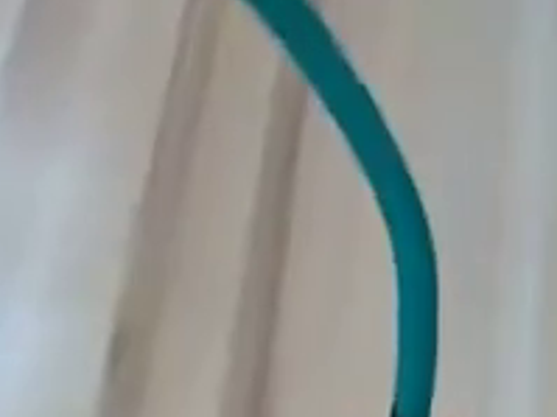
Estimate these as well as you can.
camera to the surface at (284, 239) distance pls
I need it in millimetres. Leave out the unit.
267
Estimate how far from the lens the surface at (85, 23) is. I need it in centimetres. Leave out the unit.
36.4
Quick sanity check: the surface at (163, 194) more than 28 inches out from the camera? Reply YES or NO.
NO
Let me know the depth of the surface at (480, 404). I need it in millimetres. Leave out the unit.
214
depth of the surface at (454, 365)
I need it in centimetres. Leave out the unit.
22.3
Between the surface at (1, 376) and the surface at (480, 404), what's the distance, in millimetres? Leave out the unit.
163
